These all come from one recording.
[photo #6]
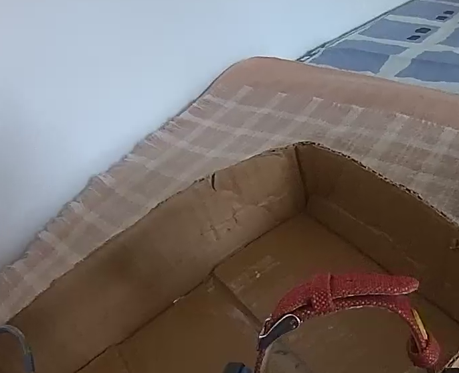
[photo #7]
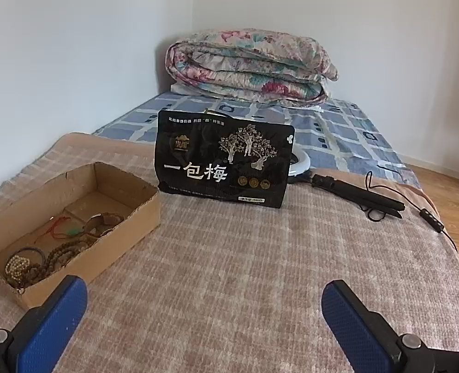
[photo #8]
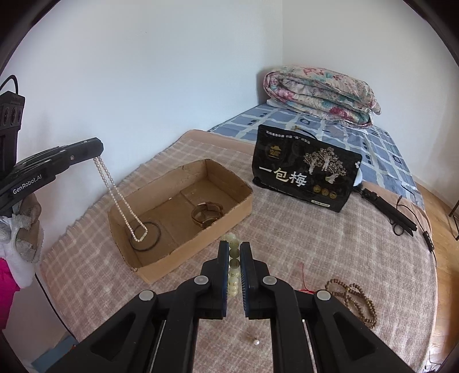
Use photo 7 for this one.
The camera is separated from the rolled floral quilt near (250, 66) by 114cm.
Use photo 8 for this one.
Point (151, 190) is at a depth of 36cm.
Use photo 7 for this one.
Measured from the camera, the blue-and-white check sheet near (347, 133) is 102cm away.
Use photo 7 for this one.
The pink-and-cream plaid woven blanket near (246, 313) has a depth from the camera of 31cm.
